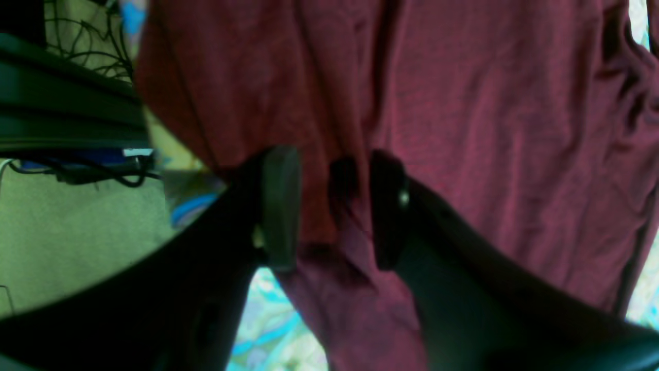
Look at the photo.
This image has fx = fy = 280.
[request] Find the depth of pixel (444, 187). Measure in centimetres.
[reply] Close to 14.7 centimetres.
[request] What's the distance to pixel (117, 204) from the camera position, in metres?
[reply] The depth is 0.756 metres.
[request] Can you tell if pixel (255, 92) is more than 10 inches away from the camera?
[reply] no
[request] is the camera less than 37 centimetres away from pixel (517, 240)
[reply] yes
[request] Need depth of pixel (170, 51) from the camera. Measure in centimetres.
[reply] Maybe 10.8 centimetres.
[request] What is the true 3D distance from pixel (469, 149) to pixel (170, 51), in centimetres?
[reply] approx 14.4 centimetres
